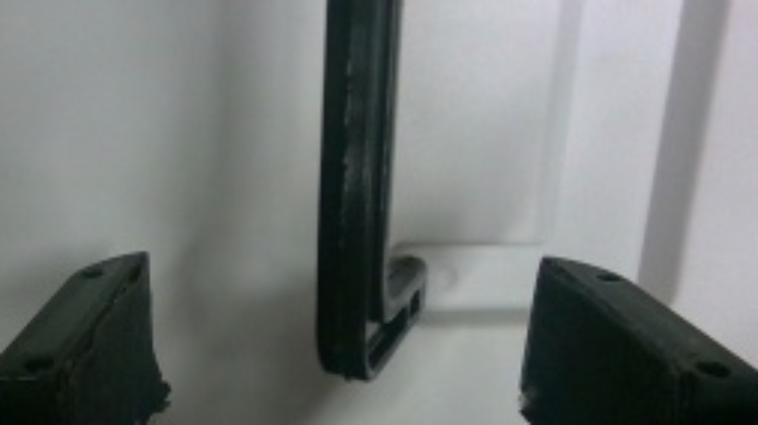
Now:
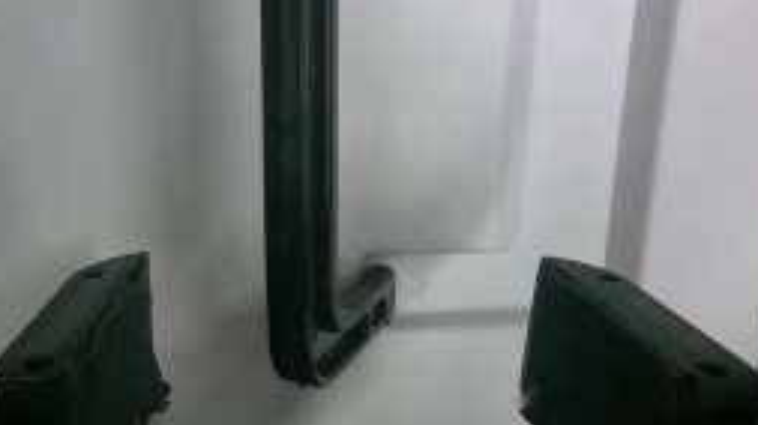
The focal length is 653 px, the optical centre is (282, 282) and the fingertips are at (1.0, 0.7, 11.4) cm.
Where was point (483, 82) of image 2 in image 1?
[530, 62]
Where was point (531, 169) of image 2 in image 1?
[571, 158]
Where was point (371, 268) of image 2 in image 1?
[403, 259]
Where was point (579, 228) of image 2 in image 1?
[618, 222]
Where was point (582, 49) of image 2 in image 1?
[630, 32]
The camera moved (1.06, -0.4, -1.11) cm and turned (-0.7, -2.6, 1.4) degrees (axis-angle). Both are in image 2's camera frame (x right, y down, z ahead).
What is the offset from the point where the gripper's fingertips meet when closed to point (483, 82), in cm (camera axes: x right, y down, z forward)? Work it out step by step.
Match in image 1: (530, 62)
Lens distortion: small
Corrected for the turn = (530, 62) rotated by (0.7, 2.6, -1.4) degrees = (560, 42)
Disparity in x = 560 − 483 = 77 px
Pixels from centre = 560 − 282 = 278 px
Depth = (focal length × move right − pixels from centre × move ahead) / disparity = (653 × 1.06 − 278 × (-1.11)) / 77 = (692.18 − (-308.58)) / 77 = 1000.76 / 77 = 13.0 cm
Right of the camera = (x − centre x) × depth / focal length = (483 − 282) × 13.0 / 653 = 4.0 cm
Down from the camera = (y − centre y) × depth / focal length = (82 − 282) × 13.0 / 653 = -4.0 cm
Offset = (right, down, depth) − fingertips = (4.0, -4.0, 13.0) − (1.0, 0.7, 11.4) = (3.0, -4.7, 1.6) cm
Between the fingers? no
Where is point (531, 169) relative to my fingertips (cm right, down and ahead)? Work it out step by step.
Match in image 1: (571, 158)
Lens distortion: small
Corrected for the turn = (571, 158) rotated by (0.7, 2.6, -1.4) degrees = (605, 139)
Disparity in x = 605 − 531 = 74 px
Pixels from centre = 605 − 282 = 323 px
Depth = (focal length × move right − pixels from centre × move ahead) / disparity = (653 × 1.06 − 323 × (-1.11)) / 74 = (692.18 − (-358.53)) / 74 = 1050.71 / 74 = 14.2 cm
Right of the camera = (x − centre x) × depth / focal length = (531 − 282) × 14.2 / 653 = 5.4 cm
Down from the camera = (y − centre y) × depth / focal length = (169 − 282) × 14.2 / 653 = -2.5 cm
Offset = (right, down, depth) − fingertips = (5.4, -2.5, 14.2) − (1.0, 0.7, 11.4) = (4.4, -3.2, 2.8) cm
Between the fingers? no
